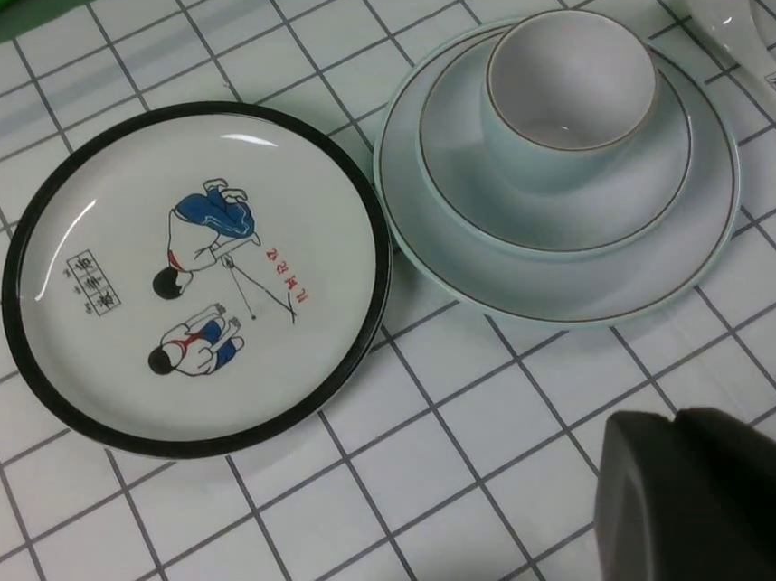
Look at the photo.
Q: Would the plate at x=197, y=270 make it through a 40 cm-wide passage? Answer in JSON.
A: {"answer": true}
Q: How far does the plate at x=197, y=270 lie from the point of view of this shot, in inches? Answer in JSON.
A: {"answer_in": 16.3}
